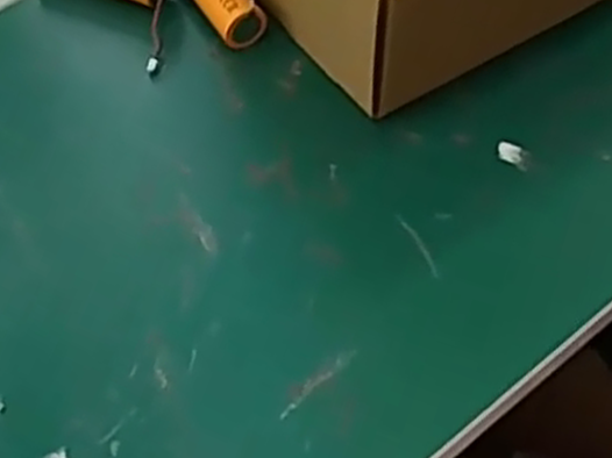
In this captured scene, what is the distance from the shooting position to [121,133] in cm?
40.4

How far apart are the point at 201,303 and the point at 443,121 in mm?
135

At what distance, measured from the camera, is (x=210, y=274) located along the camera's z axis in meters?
0.362

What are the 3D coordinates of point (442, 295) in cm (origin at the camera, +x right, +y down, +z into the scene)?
(5.1, 2.5, 35.4)

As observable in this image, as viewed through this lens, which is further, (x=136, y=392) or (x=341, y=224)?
(x=341, y=224)

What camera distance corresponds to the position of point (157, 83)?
1.383 ft

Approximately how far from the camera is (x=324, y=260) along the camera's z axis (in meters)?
0.366

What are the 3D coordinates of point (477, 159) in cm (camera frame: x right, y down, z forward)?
(7.1, -2.9, 39.3)

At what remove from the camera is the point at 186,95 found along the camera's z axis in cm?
41.7

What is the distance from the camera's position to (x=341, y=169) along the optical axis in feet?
1.283

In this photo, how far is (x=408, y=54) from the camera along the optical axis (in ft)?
1.245

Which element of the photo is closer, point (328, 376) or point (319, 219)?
point (328, 376)

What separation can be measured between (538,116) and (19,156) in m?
0.226

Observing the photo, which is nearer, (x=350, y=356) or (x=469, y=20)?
(x=350, y=356)

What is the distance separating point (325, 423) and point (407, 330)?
0.048 m

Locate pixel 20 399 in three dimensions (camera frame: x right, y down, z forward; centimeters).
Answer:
(-10.5, 6.3, 33.4)

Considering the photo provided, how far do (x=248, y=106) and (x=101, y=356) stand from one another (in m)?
0.134

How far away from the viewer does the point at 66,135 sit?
0.404 meters

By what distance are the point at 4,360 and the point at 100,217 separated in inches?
2.83

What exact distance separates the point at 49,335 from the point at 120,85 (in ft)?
0.428

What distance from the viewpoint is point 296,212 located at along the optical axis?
0.380 meters
